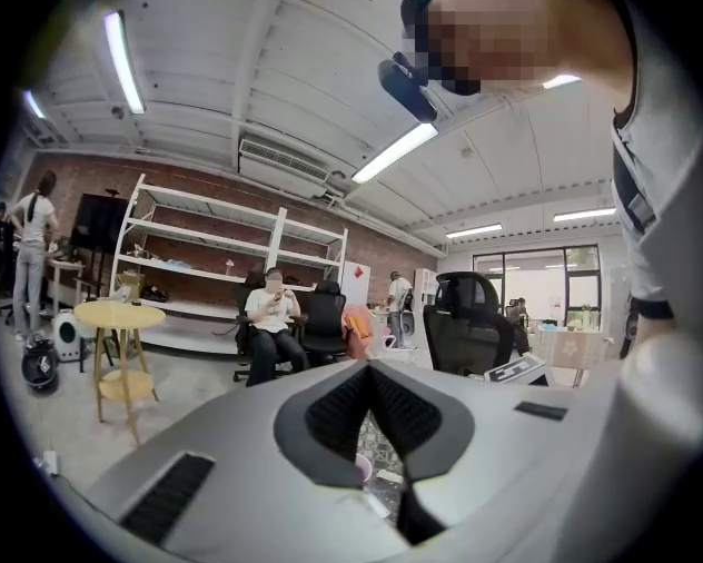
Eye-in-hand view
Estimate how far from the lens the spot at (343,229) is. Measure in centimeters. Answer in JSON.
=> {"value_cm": 295.0}
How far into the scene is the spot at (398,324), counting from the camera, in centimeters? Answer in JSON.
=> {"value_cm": 262.0}
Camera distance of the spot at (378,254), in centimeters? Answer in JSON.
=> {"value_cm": 339.0}
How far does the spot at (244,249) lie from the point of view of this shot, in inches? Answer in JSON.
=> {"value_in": 75.4}
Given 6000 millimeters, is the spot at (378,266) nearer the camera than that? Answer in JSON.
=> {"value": true}
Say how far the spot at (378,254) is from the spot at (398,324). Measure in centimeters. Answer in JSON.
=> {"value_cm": 149.2}
